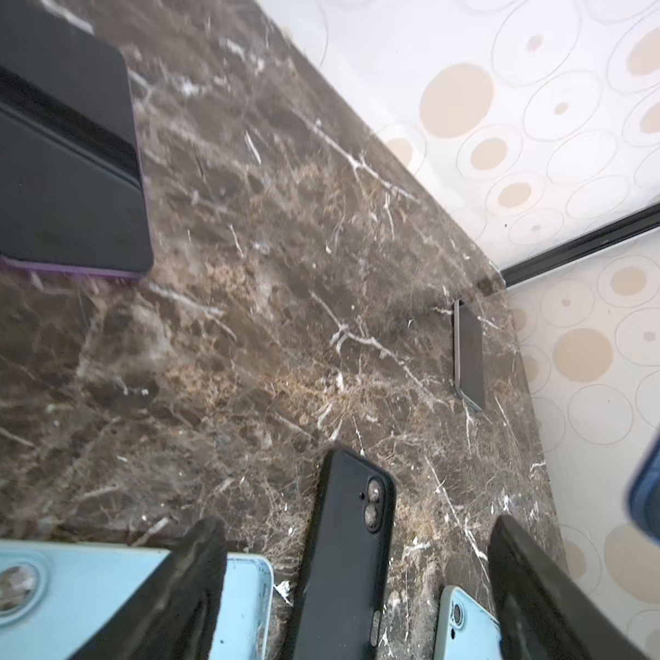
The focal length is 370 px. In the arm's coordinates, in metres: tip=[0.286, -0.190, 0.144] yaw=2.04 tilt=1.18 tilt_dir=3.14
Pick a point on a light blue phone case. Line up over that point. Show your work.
Light blue phone case: at (90, 576)
Spot straight below the gripper: (134, 548)
Gap right in the picture ~ -0.015 m
Gap up in the picture ~ -0.010 m
Picture right, in the arm's axes = (cos(yaw), sin(yaw)) = (cos(2.04), sin(2.04)) = (-0.452, 0.892)
Picture up, in the arm's axes = (-sin(yaw), cos(yaw)) = (-0.892, -0.452)
Move = gap right * picture right + gap up * picture up = -0.015 * (-0.452, 0.892) + (-0.010) * (-0.892, -0.452) = (0.016, -0.009) m
Target = tip + move = (0.286, -0.190) + (0.016, -0.009) = (0.302, -0.199) m
Distance to move = sqrt(0.016**2 + (-0.009)**2) = 0.018 m
Lined up before the move (within 0.02 m)? 0.018 < 0.02, so yes
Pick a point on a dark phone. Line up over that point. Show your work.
Dark phone: at (335, 620)
Spot straight below the gripper: (134, 548)
Gap right in the picture ~ 0.133 m
Gap up in the picture ~ -0.039 m
Picture right, in the arm's axes = (cos(yaw), sin(yaw)) = (cos(2.04), sin(2.04)) = (-0.452, 0.892)
Picture up, in the arm's axes = (-sin(yaw), cos(yaw)) = (-0.892, -0.452)
Move = gap right * picture right + gap up * picture up = 0.133 * (-0.452, 0.892) + (-0.039) * (-0.892, -0.452) = (-0.025, 0.136) m
Target = tip + move = (0.286, -0.190) + (-0.025, 0.136) = (0.261, -0.054) m
Distance to move = sqrt((-0.025)**2 + 0.136**2) = 0.138 m
Lined up before the move (within 0.02 m)? 0.138 >= 0.02, so no
